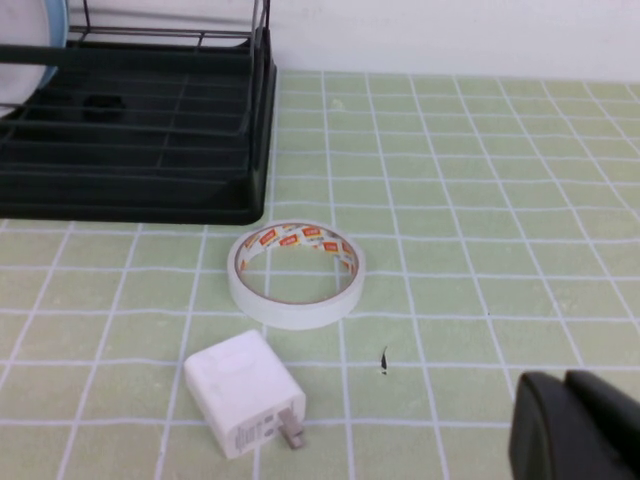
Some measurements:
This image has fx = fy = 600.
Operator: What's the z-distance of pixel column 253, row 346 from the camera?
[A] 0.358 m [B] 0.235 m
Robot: [A]
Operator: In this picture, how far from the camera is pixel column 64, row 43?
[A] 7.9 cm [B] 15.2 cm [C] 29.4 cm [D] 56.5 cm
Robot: [D]
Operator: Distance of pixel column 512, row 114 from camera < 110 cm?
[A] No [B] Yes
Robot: [B]
